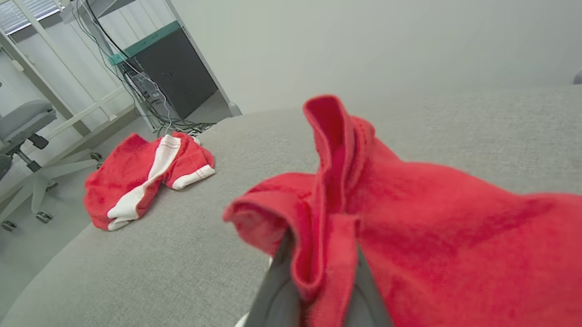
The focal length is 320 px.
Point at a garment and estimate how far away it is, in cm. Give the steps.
Pixel: (168, 161)
Edges: (85, 205), (195, 140)
Size in pixels = sqrt((195 - 85)^2 + (205 - 140)^2) = 128 px
True size: about 16.8 cm
Distance from the camera = focal length * true size / size in pixels = 320 * 16.8 / 128 = 42.0 cm
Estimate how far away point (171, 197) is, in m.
0.406
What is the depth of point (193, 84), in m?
2.126
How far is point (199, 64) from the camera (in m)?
2.150
